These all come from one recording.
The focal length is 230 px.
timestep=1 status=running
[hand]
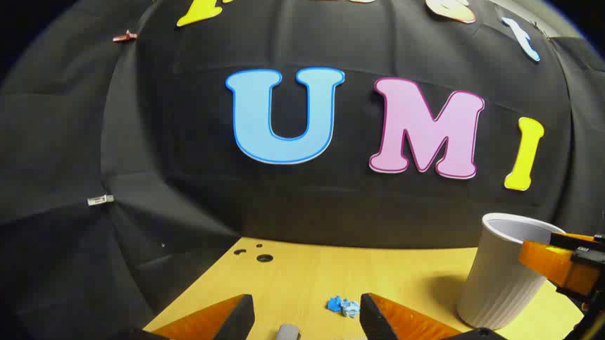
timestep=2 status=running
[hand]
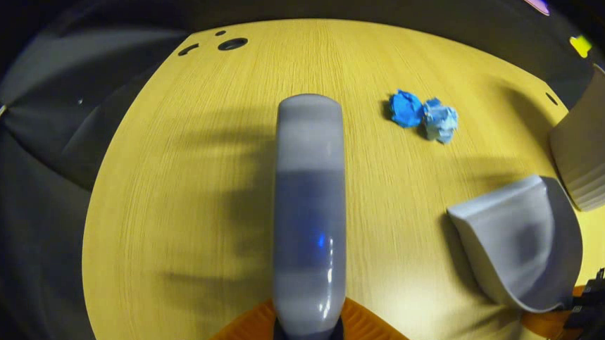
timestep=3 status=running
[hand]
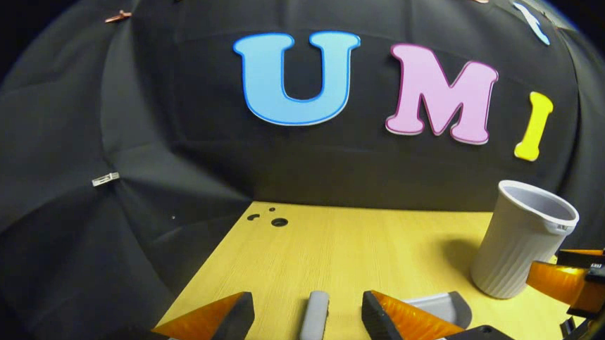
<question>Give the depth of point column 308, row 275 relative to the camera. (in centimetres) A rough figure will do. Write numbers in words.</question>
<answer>forty-six centimetres</answer>
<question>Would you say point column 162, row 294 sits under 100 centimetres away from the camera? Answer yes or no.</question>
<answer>yes</answer>
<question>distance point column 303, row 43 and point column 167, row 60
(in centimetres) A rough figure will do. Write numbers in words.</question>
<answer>forty-five centimetres</answer>
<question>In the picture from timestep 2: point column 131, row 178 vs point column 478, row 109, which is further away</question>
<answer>point column 478, row 109</answer>
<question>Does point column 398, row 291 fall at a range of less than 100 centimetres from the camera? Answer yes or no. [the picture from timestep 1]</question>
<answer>yes</answer>
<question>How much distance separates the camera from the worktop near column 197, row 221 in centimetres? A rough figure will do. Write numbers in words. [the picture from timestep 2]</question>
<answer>eighteen centimetres</answer>
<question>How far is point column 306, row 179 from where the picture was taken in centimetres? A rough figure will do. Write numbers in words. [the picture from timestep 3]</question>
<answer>sixty-eight centimetres</answer>
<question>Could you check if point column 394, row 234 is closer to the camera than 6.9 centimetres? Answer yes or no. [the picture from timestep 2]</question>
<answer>no</answer>
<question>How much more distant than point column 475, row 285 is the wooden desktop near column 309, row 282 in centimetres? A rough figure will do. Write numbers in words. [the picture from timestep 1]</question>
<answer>twenty-four centimetres</answer>
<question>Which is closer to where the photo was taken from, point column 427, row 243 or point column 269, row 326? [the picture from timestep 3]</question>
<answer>point column 269, row 326</answer>
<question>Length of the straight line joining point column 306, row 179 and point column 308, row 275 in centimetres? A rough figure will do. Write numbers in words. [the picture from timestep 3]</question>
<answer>thirty-two centimetres</answer>
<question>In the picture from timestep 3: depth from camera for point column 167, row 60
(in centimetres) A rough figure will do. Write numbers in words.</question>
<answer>fifty-six centimetres</answer>
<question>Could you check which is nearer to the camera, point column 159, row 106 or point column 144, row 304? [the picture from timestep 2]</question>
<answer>point column 144, row 304</answer>
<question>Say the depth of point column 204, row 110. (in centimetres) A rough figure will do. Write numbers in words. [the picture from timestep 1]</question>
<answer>sixty-six centimetres</answer>
